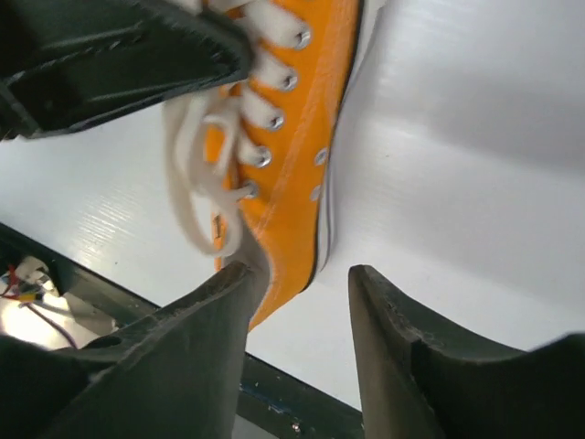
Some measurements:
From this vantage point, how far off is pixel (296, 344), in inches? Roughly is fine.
14 inches

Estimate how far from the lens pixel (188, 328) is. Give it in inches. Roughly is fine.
3 inches

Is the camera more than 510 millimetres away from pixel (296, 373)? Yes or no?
no

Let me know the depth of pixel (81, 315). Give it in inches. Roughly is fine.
21 inches

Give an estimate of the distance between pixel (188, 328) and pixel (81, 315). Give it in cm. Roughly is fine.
53 centimetres

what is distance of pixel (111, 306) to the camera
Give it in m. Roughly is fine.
0.47 metres

